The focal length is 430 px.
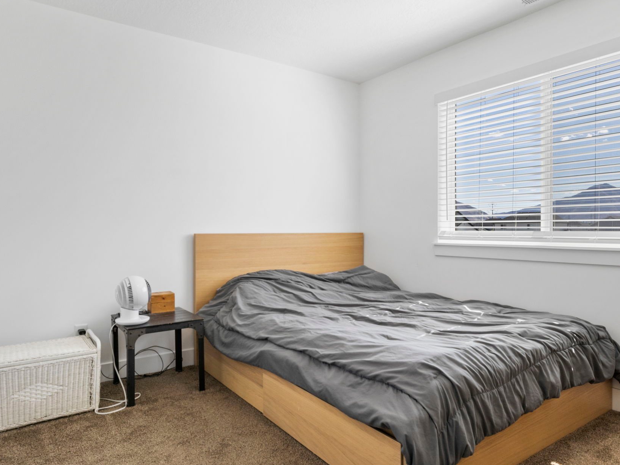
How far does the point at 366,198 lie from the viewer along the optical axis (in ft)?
13.6

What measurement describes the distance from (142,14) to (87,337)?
2.12m

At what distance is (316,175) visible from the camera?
3.93 metres

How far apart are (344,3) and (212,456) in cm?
267

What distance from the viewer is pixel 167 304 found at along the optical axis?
288 cm

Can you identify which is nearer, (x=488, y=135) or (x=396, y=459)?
(x=396, y=459)

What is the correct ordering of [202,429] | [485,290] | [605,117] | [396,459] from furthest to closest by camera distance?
[485,290]
[605,117]
[202,429]
[396,459]

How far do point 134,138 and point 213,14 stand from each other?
0.99 m

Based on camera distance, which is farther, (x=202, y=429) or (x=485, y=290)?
(x=485, y=290)

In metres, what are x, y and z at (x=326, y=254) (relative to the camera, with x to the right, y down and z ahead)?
(0.15, 0.20, 3.91)

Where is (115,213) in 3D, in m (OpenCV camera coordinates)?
(-1.34, -0.13, 2.89)

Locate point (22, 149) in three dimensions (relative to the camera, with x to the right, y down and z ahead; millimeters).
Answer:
(-1765, -510, 2571)

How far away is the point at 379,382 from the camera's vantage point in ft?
5.31

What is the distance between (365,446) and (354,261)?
2581 mm

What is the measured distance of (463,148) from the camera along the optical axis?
3.39m

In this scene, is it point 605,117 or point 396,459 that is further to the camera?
point 605,117

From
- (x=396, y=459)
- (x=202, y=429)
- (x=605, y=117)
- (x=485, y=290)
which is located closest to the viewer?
(x=396, y=459)

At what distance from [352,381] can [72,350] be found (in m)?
1.58

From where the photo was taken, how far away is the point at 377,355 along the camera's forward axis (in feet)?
5.72

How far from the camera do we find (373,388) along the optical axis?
1.62 metres

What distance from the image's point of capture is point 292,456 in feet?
6.23

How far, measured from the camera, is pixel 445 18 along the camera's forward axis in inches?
116

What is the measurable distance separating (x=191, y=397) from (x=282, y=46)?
8.61ft
